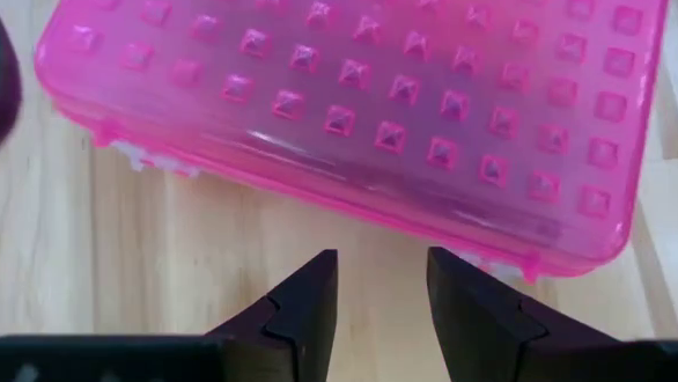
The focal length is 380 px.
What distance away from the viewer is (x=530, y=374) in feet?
0.179

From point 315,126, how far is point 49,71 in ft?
0.311

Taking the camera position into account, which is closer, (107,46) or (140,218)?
(107,46)

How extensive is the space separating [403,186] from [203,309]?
0.356 ft

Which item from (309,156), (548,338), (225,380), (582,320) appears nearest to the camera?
(225,380)

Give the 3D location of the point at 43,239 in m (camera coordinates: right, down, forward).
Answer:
(-0.133, 0.022, 0.171)

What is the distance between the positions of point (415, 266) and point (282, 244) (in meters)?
0.063

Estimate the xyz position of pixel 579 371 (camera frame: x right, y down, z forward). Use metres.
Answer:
(0.030, 0.022, 0.044)

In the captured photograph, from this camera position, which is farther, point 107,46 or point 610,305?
point 610,305

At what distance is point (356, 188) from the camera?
0.118 m

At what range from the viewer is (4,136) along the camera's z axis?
180mm

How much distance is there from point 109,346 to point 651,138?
24.6cm

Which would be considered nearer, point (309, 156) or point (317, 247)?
point (309, 156)

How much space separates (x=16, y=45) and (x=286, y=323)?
21.6 cm

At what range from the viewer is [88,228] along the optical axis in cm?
17.4

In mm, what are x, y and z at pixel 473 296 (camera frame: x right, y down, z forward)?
(27, 21, 73)

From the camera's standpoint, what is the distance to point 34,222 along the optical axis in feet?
0.564

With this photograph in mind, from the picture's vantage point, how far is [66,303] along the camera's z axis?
167 mm

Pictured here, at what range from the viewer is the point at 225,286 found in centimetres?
17.0

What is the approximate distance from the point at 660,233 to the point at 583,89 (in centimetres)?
10.7

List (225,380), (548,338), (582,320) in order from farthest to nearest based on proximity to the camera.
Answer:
(582,320) > (548,338) > (225,380)

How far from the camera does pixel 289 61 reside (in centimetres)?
13.4

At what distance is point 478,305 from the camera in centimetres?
7.0
